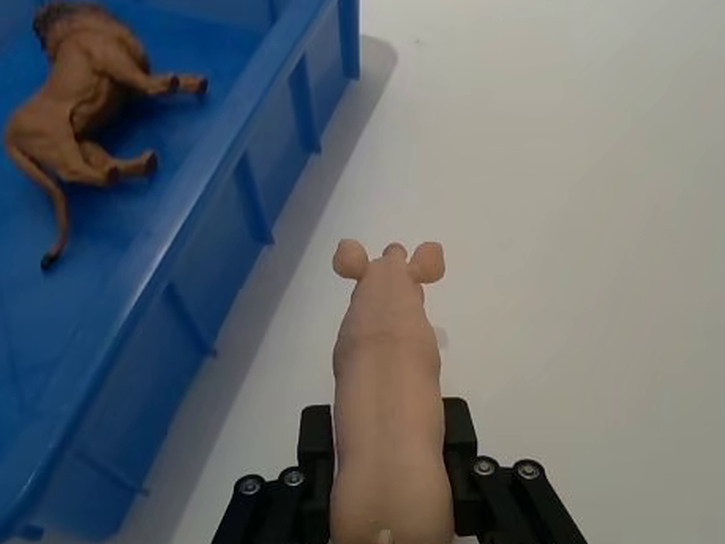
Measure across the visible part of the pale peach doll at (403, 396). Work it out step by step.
Real size ≈ 2.7 cm
Opposite edges: (334, 396), (441, 396)
Size in the image = 441 - 334 = 107 px
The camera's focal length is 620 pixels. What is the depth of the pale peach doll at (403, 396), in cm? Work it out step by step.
Depth = focal length · real size / size in the image = 620 · 2.7 / 107 = 15.6 cm
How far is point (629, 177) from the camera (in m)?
0.248
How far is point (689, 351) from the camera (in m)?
0.208
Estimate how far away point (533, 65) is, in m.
0.284
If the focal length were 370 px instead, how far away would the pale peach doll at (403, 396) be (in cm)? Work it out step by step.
Depth = focal length · real size / size in the image = 370 · 2.7 / 107 = 9.3 cm
